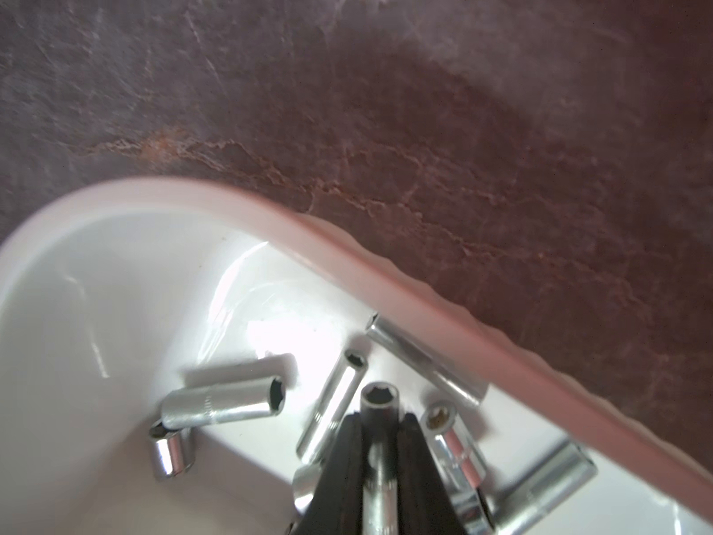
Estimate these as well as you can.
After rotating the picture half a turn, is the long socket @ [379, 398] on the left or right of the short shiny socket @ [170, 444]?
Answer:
left
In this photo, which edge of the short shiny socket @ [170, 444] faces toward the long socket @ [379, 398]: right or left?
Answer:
right
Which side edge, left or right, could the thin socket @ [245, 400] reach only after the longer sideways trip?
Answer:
right
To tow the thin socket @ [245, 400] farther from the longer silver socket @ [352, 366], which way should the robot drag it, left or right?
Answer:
left
